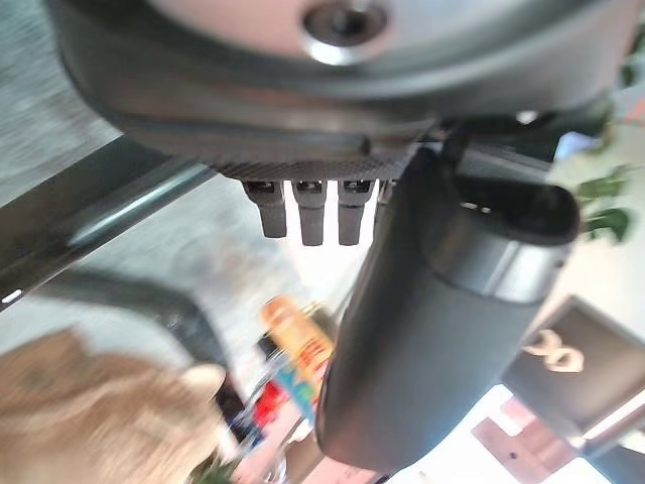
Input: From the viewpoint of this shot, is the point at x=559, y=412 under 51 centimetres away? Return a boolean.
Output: False
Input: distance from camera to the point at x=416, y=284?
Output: Roughly 5.5 centimetres.
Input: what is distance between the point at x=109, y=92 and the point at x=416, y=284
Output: Roughly 6.4 centimetres.
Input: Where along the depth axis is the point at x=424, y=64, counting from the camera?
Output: Roughly 4.7 centimetres.
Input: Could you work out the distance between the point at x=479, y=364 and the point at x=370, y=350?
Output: Roughly 2.2 centimetres.
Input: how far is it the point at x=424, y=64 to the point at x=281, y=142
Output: Roughly 3.0 centimetres.
